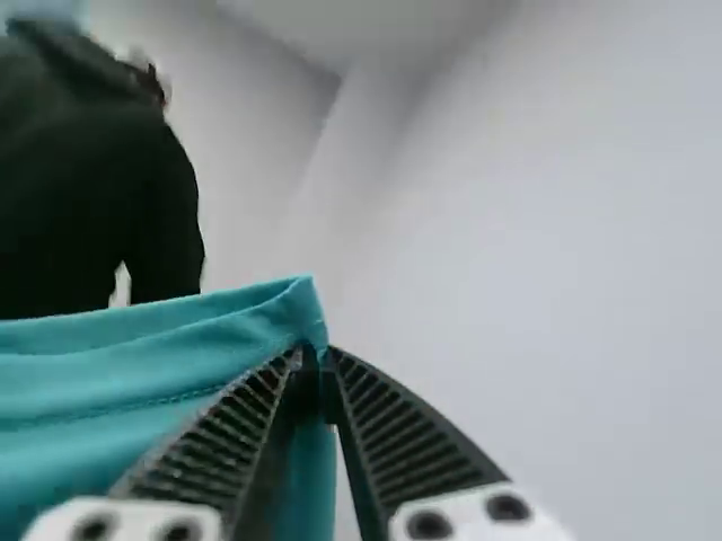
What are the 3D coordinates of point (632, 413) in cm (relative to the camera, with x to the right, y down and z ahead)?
(36.2, 19.5, 67.0)

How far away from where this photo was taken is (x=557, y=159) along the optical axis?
1001mm

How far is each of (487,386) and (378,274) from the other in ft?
1.97

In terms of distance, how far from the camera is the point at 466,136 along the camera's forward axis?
134.2 cm

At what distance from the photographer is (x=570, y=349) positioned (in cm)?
79.7

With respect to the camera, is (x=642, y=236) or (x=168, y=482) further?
(x=642, y=236)

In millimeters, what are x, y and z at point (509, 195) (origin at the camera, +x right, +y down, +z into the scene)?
(328, -144, 1087)

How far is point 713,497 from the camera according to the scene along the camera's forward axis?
1.805ft

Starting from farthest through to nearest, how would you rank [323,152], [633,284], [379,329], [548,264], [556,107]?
[323,152]
[379,329]
[556,107]
[548,264]
[633,284]

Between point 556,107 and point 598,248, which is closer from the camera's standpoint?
point 598,248

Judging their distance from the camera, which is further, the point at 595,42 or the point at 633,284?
the point at 595,42

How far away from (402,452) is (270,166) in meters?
2.02

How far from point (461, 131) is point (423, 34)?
583mm

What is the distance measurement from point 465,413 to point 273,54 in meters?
1.70

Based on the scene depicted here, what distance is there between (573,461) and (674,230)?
354mm

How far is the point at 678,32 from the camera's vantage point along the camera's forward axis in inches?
33.66

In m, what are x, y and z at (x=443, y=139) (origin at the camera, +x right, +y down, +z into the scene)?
(0.253, -0.352, 1.448)

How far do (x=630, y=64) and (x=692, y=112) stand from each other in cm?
20.3

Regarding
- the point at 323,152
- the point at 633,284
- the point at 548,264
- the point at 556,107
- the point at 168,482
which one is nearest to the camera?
the point at 168,482

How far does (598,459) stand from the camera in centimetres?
68.6

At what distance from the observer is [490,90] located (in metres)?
1.33

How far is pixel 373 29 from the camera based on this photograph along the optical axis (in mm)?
1834

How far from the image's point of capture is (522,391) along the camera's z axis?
847 millimetres
